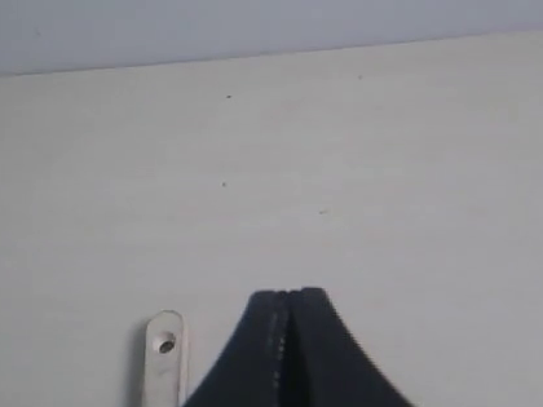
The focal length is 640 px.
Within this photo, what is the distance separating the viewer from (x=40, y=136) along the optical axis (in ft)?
1.815

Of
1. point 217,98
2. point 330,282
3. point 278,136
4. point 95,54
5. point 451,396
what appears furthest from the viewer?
point 95,54

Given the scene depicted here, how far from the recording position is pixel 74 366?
15.11 inches

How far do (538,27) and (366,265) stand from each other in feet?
0.946

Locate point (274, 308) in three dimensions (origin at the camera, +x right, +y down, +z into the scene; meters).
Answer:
(0.001, 0.018, 0.109)

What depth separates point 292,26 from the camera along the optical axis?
1.847ft

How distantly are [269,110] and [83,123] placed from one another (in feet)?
0.544

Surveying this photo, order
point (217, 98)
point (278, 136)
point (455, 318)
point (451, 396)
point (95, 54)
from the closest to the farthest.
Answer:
1. point (451, 396)
2. point (455, 318)
3. point (278, 136)
4. point (217, 98)
5. point (95, 54)

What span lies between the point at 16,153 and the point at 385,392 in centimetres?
51.8

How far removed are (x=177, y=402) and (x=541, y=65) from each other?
381 mm

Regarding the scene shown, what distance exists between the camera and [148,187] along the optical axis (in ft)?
1.588

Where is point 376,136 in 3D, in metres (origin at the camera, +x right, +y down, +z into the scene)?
(0.081, -0.051, 0.484)

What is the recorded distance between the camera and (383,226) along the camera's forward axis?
0.420 metres

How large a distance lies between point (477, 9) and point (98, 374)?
40.9cm

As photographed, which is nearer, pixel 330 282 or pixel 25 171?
pixel 330 282

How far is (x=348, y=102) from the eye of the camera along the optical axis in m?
0.518

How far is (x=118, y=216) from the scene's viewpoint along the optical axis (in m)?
0.468

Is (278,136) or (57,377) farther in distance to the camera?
(278,136)

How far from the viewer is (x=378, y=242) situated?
16.24 inches

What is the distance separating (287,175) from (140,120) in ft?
0.509

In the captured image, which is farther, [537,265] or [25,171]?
[25,171]

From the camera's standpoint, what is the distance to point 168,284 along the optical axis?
16.34 inches

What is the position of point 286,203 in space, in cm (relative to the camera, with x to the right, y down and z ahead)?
(1.0, 0.0, 44.9)
